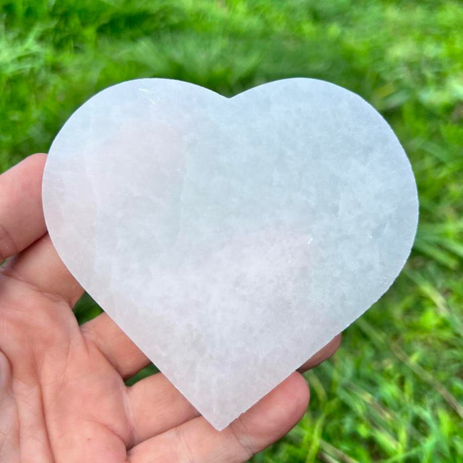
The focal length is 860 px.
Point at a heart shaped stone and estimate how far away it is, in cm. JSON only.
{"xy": [231, 223], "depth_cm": 23.8}
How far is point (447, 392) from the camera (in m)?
0.27
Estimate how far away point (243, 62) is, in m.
0.30
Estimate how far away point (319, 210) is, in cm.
23.9
